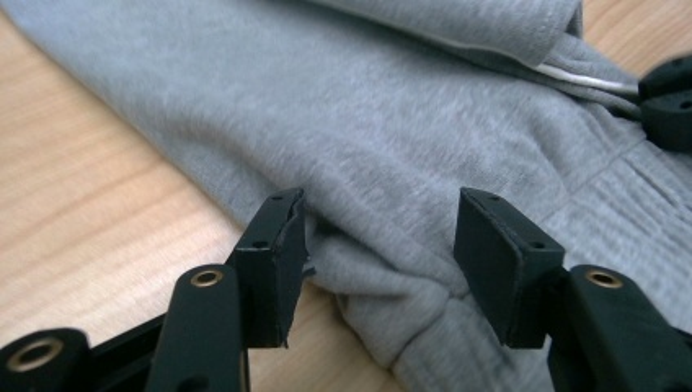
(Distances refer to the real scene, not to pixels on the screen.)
distance from pixel (400, 363) to pixel (575, 139) is roughly 9.5 cm
distance from pixel (510, 335) to pixel (560, 71) is roughly 11.3 cm
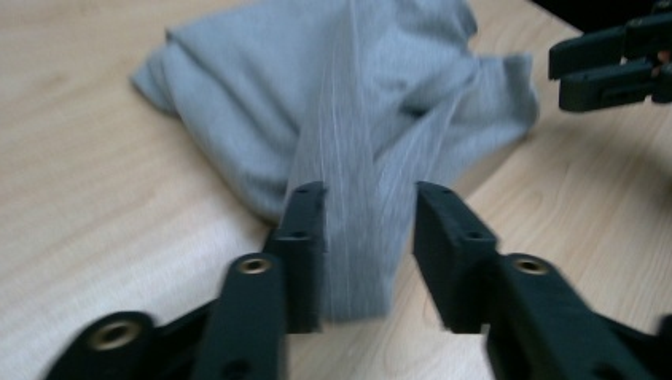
distance from pixel (61, 108) to pixel (77, 345) is roughly 17.4 cm
distance from pixel (467, 337) to pixel (88, 266) is roughly 16.6 cm
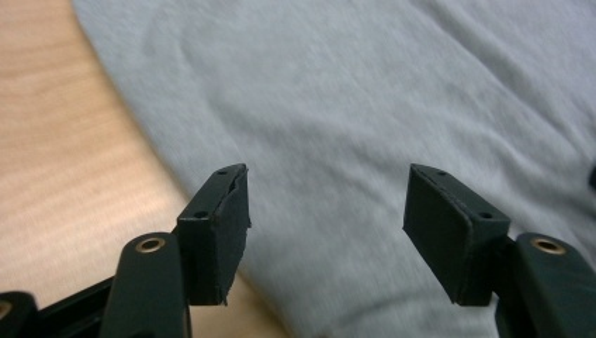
distance from pixel (235, 66) to pixel (515, 120) is roughly 18.4 cm
distance from pixel (329, 213) to pixel (183, 93) is roughly 10.9 cm
